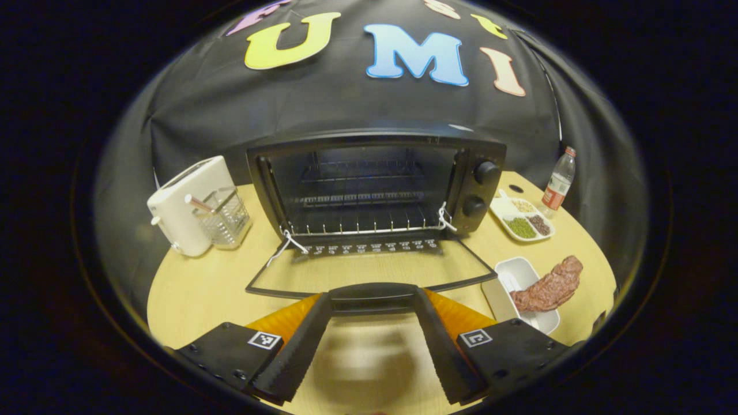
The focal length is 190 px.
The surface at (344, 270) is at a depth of 26.7 cm.
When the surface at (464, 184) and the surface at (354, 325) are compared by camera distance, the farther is the surface at (464, 184).
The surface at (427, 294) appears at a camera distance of 12.9 cm.
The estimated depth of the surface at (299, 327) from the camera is 8.3 cm.
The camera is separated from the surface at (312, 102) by 44.0 cm.
